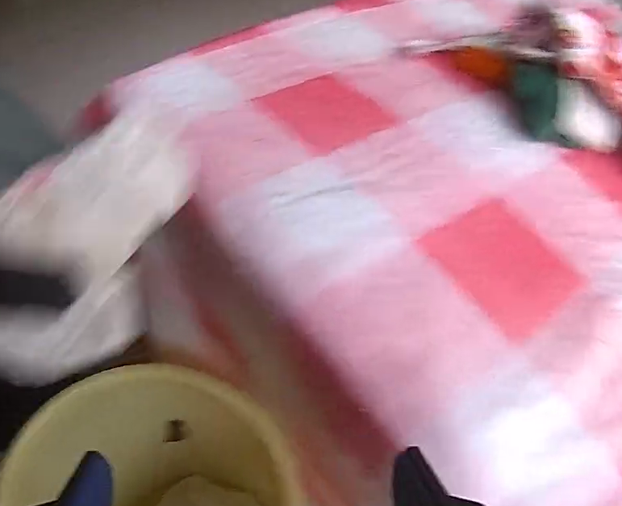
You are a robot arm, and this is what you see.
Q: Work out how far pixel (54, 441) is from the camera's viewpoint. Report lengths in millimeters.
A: 311
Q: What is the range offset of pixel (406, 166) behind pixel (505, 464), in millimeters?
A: 81
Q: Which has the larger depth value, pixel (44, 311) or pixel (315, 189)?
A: pixel (315, 189)
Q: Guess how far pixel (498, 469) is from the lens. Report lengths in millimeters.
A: 131
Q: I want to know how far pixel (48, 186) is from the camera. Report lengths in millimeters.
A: 141
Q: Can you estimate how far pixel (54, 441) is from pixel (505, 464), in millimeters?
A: 316
